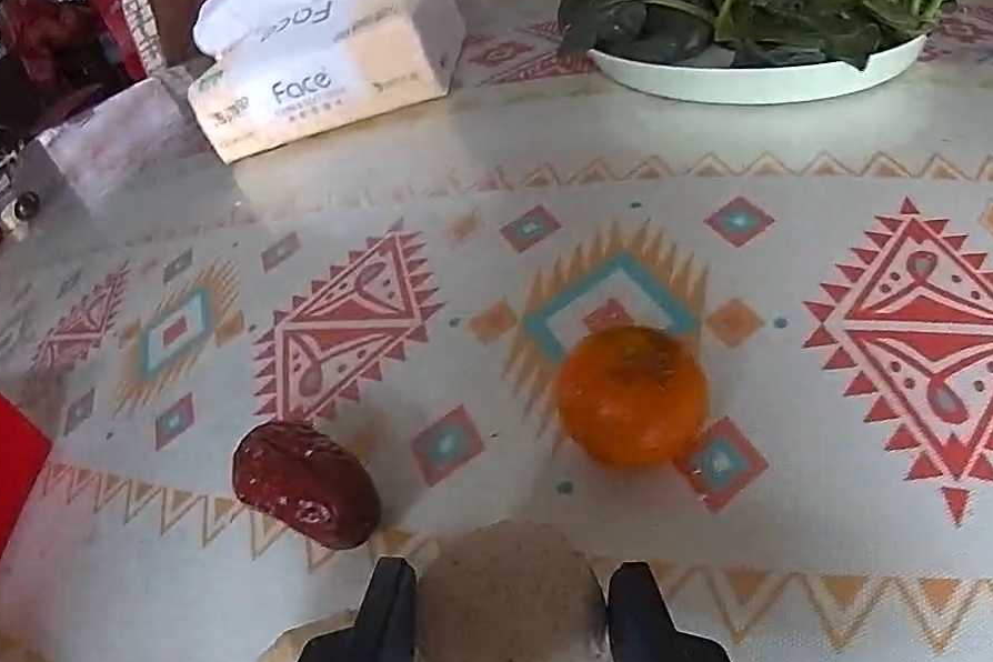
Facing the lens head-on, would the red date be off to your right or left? right
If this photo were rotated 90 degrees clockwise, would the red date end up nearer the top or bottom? top
